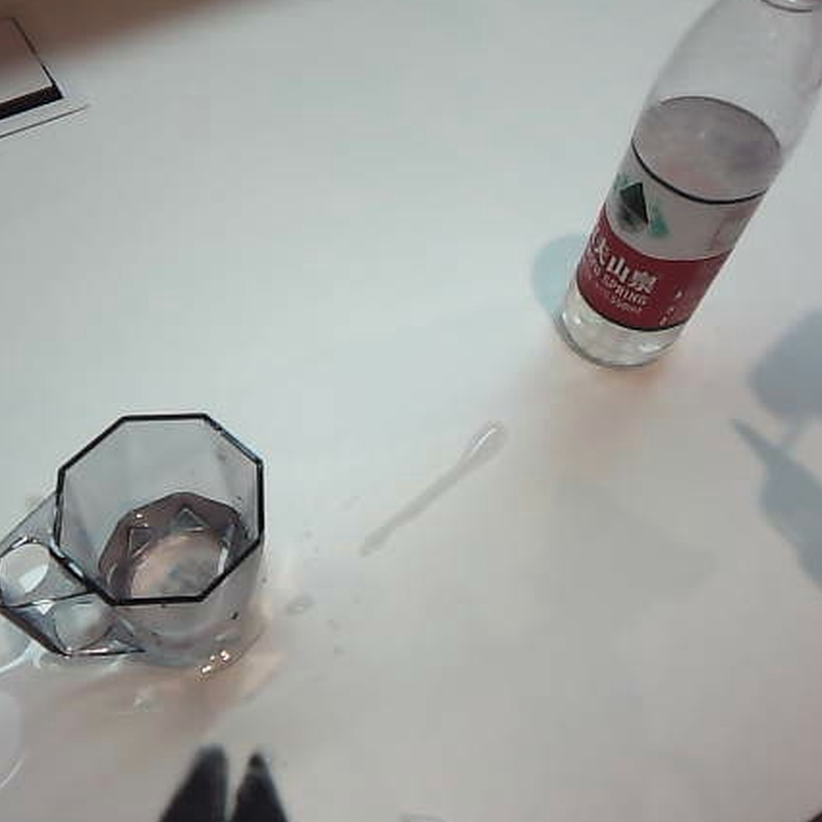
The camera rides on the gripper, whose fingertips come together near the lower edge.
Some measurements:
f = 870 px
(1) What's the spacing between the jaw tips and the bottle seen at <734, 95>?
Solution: 344 mm.
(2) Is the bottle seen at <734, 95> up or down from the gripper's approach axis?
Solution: Up.
